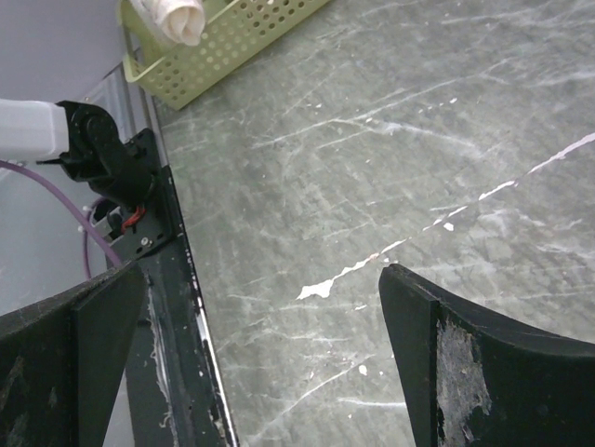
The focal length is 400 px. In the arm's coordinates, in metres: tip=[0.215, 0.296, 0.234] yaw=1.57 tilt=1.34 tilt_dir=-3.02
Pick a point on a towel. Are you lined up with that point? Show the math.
Towel: at (172, 20)
Spot straight below the gripper: (396, 349)
Error right in the image ≈ -0.173 m
Error up in the image ≈ 0.342 m
Image right, in the arm's axes = (cos(yaw), sin(yaw)) = (cos(1.57), sin(1.57)) = (0.001, 1.000)
Image up, in the arm's axes = (-sin(yaw), cos(yaw)) = (-1.000, 0.001)
Move = error right × image right + error up × image up = -0.173 × (0.001, 1.000) + 0.342 × (-1.000, 0.001) = (-0.342, -0.173) m
Target = tip + move = (0.215, 0.296) + (-0.342, -0.173) = (-0.127, 0.123) m
Length of the move = √((-0.342)² + (-0.173)²) = 0.383 m
Lined up (within 0.02 m)? 0.383 ≥ 0.02, so no
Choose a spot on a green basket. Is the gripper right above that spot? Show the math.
Green basket: at (180, 70)
Spot straight below the gripper: (396, 349)
Error right in the image ≈ -0.220 m
Error up in the image ≈ 0.354 m
Image right, in the arm's axes = (cos(yaw), sin(yaw)) = (cos(1.57), sin(1.57)) = (0.001, 1.000)
Image up, in the arm's axes = (-sin(yaw), cos(yaw)) = (-1.000, 0.001)
Move = error right × image right + error up × image up = -0.220 × (0.001, 1.000) + 0.354 × (-1.000, 0.001) = (-0.354, -0.220) m
Target = tip + move = (0.215, 0.296) + (-0.354, -0.220) = (-0.139, 0.076) m
Length of the move = √((-0.354)² + (-0.220)²) = 0.417 m
Lined up (within 0.02 m)? 0.417 ≥ 0.02, so no
